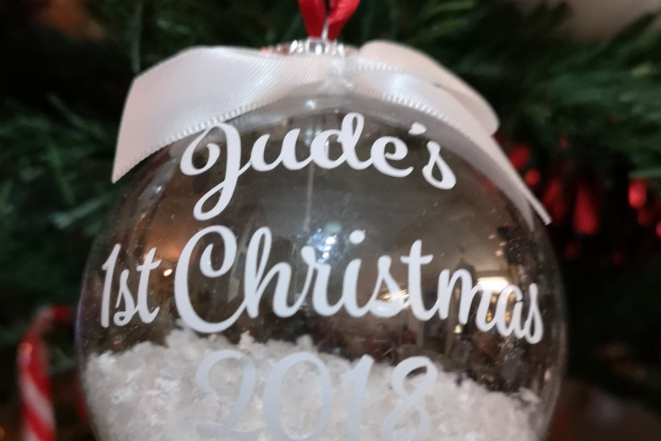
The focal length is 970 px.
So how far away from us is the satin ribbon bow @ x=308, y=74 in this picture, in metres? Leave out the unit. 0.155
